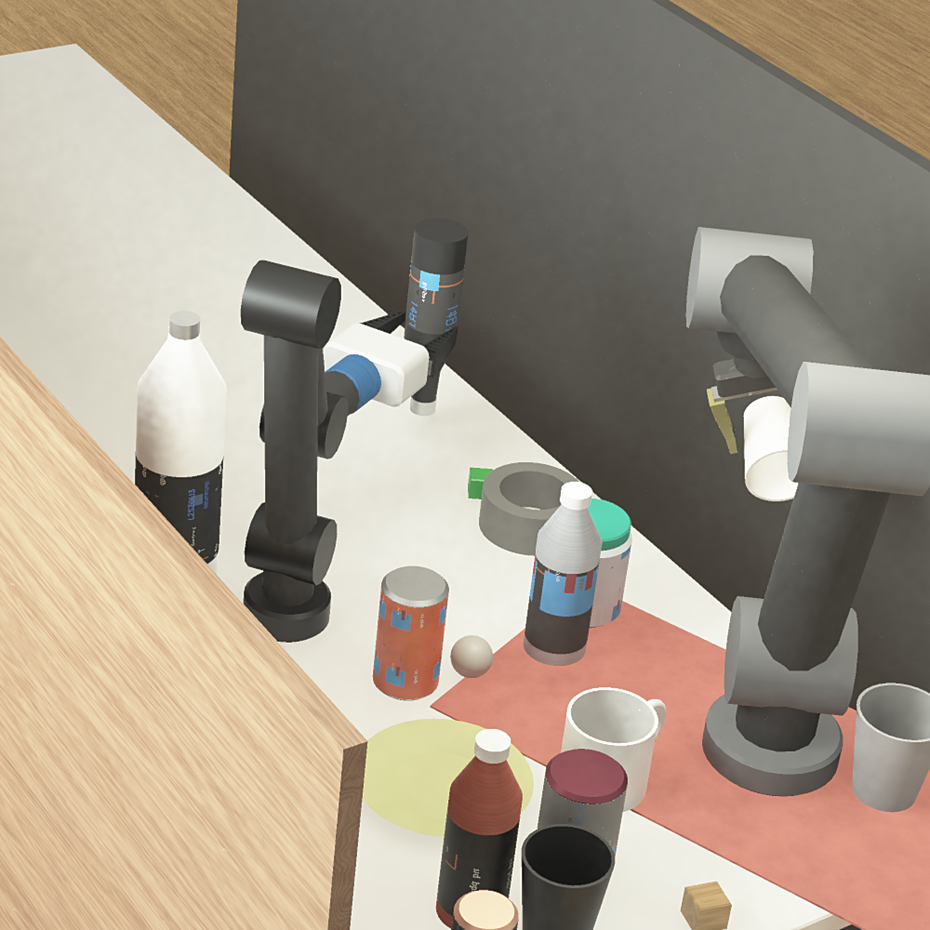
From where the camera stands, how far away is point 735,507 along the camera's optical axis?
302.7 cm

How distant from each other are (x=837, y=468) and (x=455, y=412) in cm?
91.6

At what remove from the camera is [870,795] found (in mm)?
2345

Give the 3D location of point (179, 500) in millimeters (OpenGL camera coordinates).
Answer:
(-284, -36, -2457)

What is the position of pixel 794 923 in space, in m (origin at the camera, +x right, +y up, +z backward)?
(0.296, -0.412, -2.211)

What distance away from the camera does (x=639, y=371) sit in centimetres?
313.1

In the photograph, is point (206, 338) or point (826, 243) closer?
point (826, 243)

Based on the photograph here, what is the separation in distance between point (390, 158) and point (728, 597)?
2.849ft

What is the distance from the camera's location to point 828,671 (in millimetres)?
2291

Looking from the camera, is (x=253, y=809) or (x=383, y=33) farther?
(x=383, y=33)

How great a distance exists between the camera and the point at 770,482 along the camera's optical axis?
2.629 metres

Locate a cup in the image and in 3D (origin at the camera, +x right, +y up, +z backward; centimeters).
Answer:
[891, 746], at (39.7, -26.2, -229.5)

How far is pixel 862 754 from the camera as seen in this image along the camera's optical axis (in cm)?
232.8

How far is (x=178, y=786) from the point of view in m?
1.991

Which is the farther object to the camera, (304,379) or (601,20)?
(601,20)

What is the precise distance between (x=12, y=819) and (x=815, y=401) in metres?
0.889

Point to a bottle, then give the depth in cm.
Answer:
(434, 294), 273.9 cm

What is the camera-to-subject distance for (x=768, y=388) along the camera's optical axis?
2.539m

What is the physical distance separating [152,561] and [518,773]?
545 millimetres
